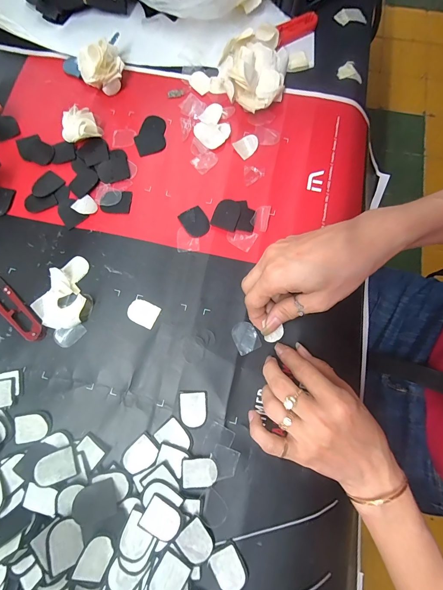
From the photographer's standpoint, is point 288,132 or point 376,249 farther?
point 288,132

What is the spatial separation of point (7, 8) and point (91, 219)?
0.330m

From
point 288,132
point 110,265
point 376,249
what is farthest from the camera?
point 288,132

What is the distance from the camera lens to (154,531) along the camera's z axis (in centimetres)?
24.0

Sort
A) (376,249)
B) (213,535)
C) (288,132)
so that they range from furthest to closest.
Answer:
1. (288,132)
2. (213,535)
3. (376,249)

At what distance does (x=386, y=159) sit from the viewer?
121.7 cm

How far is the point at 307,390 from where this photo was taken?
245mm

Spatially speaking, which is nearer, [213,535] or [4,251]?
[213,535]

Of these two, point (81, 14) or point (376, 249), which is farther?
point (81, 14)

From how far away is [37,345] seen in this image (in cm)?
28.6

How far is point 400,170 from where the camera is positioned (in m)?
1.200

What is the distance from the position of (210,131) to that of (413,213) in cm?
23.6

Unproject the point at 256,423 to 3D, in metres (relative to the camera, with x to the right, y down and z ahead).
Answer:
(0.028, 0.107, 0.246)

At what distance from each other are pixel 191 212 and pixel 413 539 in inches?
13.58

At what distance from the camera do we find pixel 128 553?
0.234m

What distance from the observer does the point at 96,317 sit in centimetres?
29.2

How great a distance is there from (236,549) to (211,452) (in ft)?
0.256

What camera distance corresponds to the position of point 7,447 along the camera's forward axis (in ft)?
0.850

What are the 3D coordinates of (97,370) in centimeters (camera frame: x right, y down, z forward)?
(-12.2, 7.5, 28.4)

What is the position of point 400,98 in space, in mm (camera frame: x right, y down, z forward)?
(755, -832, 1277)

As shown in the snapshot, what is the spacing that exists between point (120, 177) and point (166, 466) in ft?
0.983

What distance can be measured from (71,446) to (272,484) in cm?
18.5

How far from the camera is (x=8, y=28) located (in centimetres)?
36.3
